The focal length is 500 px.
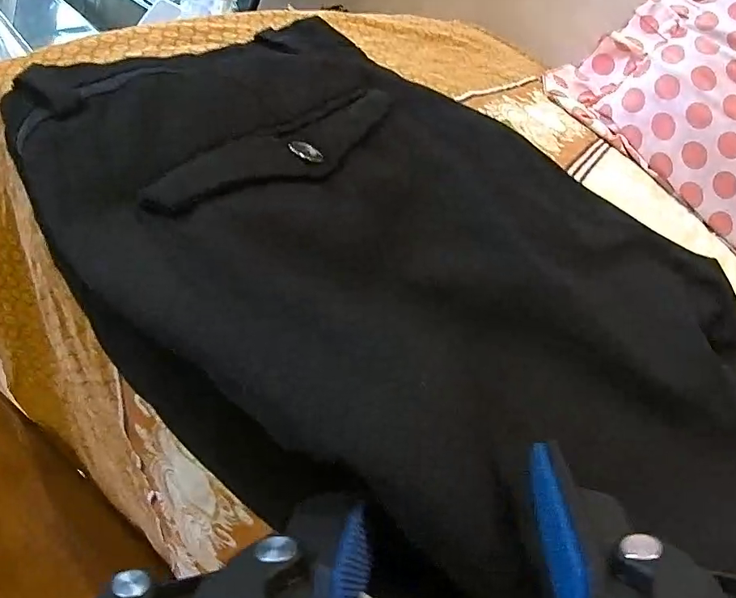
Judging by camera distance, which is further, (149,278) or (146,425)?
(146,425)

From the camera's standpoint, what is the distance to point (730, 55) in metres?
0.360

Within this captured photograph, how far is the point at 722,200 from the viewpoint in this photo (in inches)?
15.83

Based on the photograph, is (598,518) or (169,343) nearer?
(598,518)

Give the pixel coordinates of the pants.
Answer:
(381, 259)

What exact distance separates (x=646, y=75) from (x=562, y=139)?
0.160 meters

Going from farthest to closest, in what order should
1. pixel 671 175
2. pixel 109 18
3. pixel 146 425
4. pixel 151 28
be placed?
pixel 109 18
pixel 671 175
pixel 151 28
pixel 146 425

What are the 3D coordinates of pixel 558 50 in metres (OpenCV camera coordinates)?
(0.241, -0.343, 0.576)

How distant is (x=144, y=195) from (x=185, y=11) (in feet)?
1.988

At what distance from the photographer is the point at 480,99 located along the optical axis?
0.370m

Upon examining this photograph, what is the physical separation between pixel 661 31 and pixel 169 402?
59.0 centimetres

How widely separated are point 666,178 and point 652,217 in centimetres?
11.8

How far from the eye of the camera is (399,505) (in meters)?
0.100

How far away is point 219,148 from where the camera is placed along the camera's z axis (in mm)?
159

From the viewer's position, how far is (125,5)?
2.623ft

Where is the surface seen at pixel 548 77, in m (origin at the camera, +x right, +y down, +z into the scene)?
(0.191, -0.253, 0.490)

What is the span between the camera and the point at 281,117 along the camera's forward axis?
186 mm

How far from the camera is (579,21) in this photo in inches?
21.31
